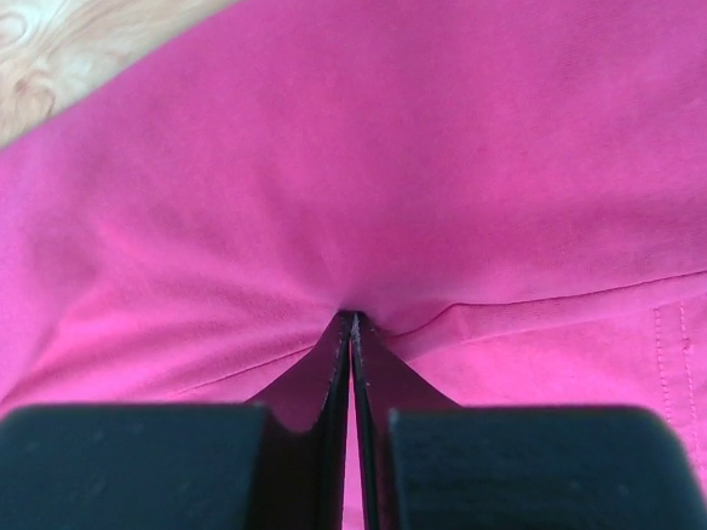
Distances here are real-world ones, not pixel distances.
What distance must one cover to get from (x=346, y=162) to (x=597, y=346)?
0.318 ft

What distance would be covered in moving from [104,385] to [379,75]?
149mm

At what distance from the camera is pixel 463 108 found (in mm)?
124

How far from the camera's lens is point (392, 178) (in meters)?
0.133

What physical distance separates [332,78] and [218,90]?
1.20 inches

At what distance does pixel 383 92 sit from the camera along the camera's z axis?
12.3cm

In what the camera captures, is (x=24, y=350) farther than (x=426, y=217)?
Yes

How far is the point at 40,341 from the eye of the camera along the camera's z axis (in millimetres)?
171

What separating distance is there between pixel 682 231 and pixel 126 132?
0.156m

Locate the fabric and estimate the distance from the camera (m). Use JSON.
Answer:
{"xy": [458, 154], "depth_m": 0.129}

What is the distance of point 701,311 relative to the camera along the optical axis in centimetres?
13.7

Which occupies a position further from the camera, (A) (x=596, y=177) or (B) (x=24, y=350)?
(B) (x=24, y=350)

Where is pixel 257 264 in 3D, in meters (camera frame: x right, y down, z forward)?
(-0.030, 0.000, 0.146)

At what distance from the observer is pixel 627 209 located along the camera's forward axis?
0.127 metres

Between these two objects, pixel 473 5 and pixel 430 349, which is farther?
pixel 430 349

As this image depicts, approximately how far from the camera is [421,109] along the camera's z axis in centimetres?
12.5

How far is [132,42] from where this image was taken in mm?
120

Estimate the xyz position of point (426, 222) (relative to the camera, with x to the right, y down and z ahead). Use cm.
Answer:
(2.1, -1.3, 13.7)
